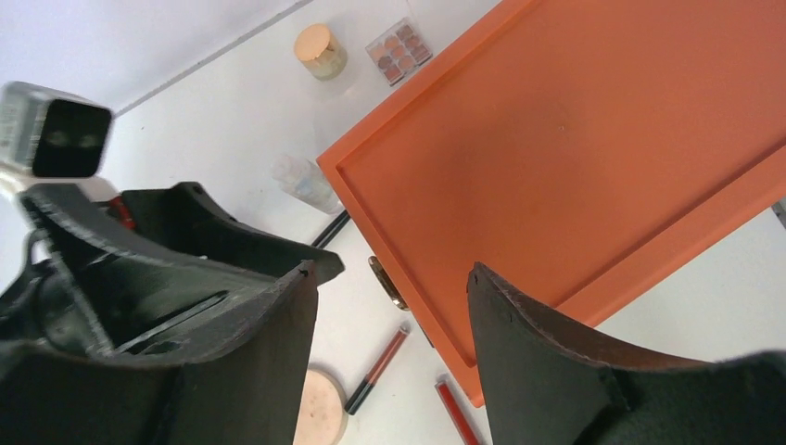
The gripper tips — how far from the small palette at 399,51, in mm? Estimated at 427 mm.
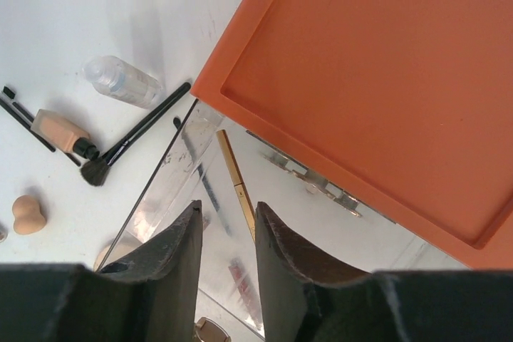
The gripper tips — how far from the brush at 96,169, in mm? Estimated at 312 mm.
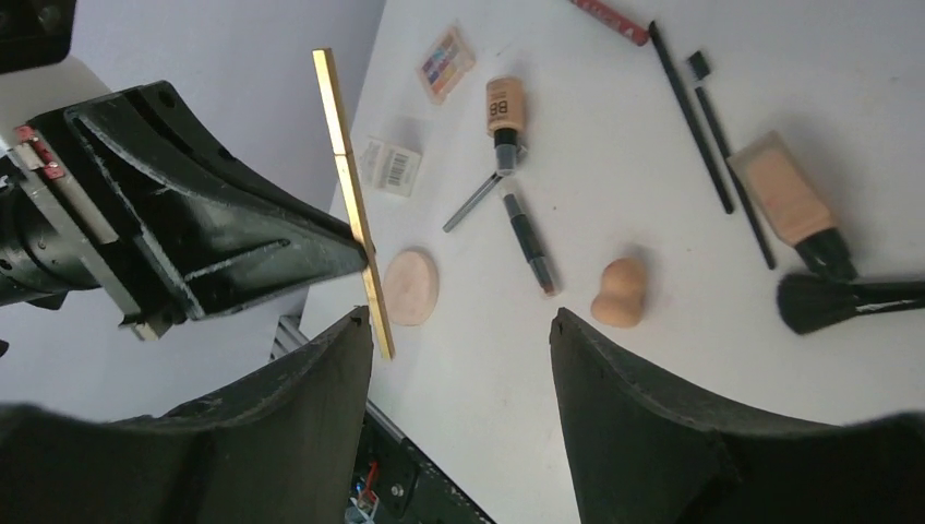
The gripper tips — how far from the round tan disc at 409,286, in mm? Estimated at 412 mm.
